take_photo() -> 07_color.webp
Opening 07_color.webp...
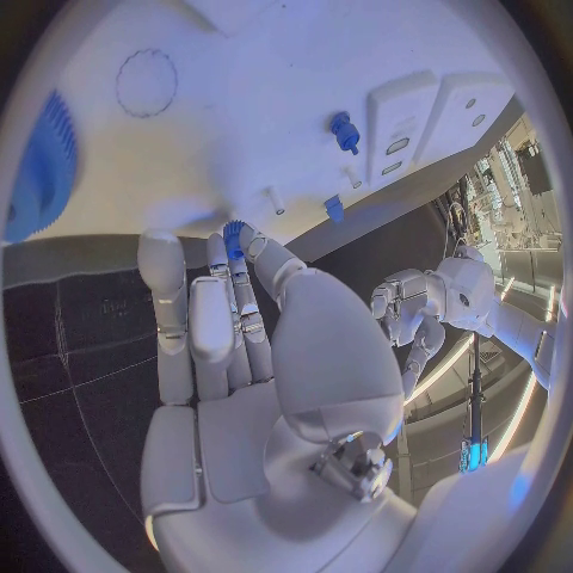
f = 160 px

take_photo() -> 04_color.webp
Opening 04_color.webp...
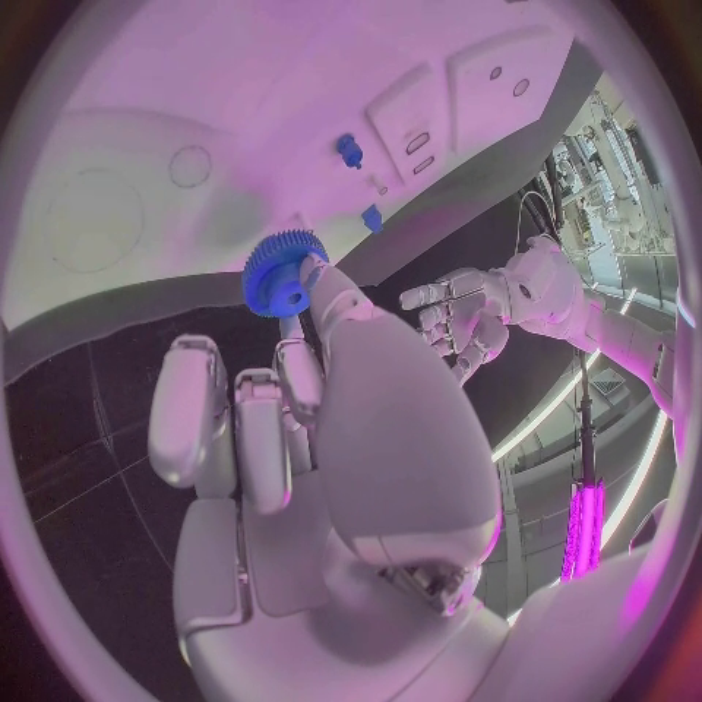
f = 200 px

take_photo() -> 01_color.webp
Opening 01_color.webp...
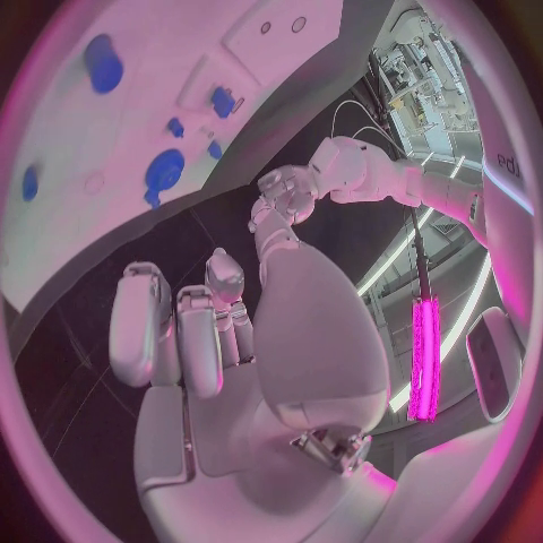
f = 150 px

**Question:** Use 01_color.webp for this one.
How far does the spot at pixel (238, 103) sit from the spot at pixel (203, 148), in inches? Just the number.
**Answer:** 3.5

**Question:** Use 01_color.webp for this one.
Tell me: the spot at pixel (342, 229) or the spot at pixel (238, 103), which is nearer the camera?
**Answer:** spot at pixel (238, 103)

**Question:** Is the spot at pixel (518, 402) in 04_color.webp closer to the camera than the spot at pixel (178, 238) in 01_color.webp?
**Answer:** No.

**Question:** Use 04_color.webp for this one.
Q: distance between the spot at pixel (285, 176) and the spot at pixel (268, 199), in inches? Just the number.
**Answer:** 0.8

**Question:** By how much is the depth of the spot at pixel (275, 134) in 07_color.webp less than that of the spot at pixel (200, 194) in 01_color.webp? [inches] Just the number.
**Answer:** 11.7

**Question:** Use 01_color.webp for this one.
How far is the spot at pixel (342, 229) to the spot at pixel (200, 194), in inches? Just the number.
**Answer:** 39.9

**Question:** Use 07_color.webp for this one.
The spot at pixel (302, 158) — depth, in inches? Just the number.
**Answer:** 4.0

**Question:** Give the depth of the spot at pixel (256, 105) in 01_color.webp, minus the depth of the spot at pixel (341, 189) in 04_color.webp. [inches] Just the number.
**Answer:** 2.0

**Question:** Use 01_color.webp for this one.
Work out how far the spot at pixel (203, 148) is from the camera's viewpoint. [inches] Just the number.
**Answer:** 8.5

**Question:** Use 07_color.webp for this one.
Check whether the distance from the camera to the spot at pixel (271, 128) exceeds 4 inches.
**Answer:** No.

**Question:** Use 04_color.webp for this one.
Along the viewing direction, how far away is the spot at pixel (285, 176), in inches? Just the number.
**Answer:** 4.6

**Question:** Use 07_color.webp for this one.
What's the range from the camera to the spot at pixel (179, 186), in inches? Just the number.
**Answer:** 3.1

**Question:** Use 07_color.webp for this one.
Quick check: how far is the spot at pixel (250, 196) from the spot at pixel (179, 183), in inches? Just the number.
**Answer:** 2.3

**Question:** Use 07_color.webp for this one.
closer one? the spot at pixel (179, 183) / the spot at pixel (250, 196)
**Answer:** spot at pixel (179, 183)

